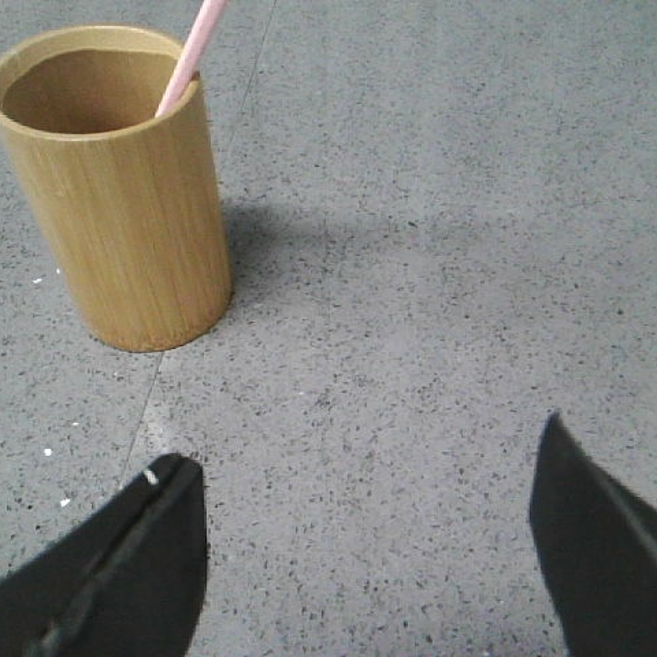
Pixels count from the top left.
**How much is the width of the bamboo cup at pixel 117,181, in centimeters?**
I'd put it at 7.7 cm.

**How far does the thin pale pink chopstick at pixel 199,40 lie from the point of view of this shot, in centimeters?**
About 25.4 cm from the camera.

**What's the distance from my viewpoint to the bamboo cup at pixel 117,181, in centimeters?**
Around 25.7 cm.

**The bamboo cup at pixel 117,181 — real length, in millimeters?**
About 150 mm.

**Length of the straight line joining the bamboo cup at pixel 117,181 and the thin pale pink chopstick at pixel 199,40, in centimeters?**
Around 6.1 cm.

